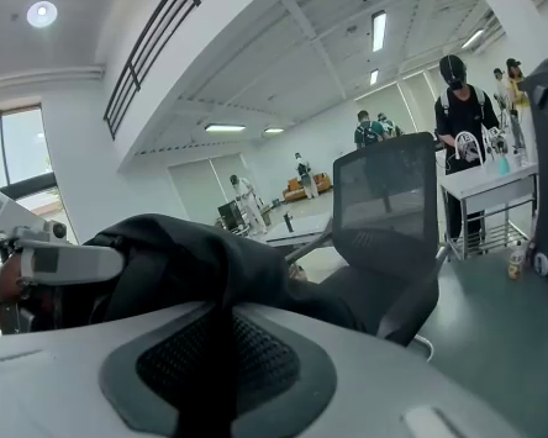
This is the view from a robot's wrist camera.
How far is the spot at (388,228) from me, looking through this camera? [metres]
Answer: 0.73 m.
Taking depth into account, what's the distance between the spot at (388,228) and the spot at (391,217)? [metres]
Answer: 0.05 m.
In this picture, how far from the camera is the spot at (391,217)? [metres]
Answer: 0.71 m.
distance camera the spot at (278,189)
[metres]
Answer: 7.00 m.
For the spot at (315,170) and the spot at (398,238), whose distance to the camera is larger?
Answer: The spot at (315,170).
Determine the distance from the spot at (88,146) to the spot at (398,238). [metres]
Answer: 4.90 m.
